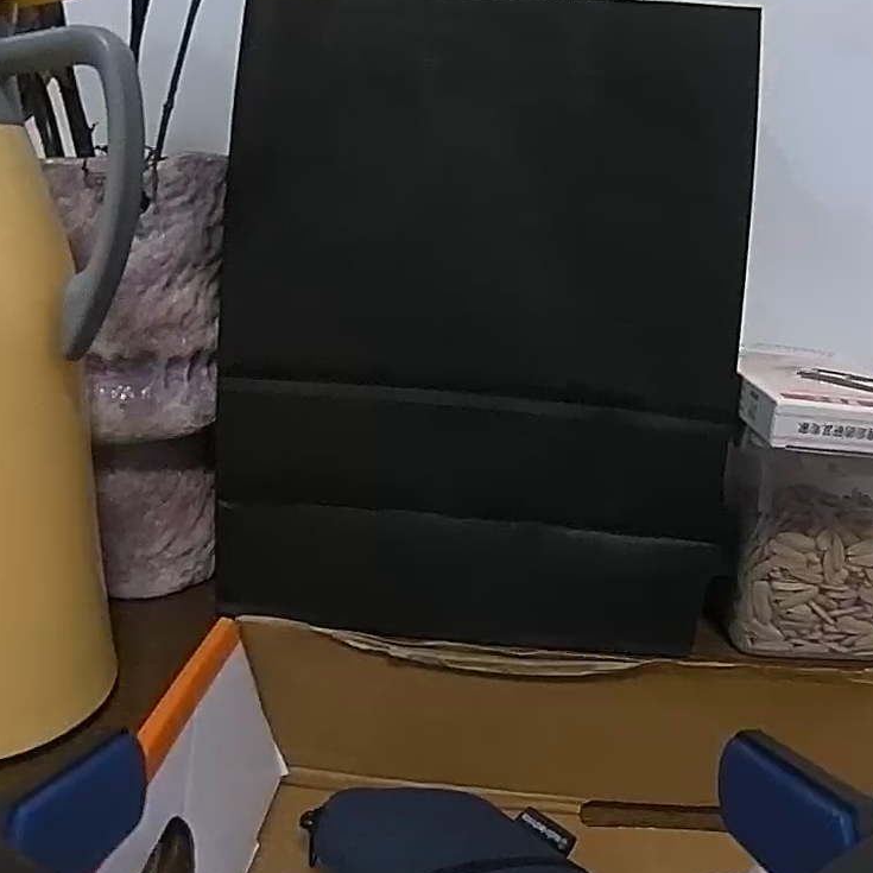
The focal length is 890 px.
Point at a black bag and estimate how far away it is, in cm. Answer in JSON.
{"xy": [488, 337], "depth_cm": 41.4}
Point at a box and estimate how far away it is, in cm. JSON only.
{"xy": [649, 706], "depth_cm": 30.6}
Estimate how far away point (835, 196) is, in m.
0.473
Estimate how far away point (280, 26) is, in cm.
37.6
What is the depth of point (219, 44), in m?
0.467
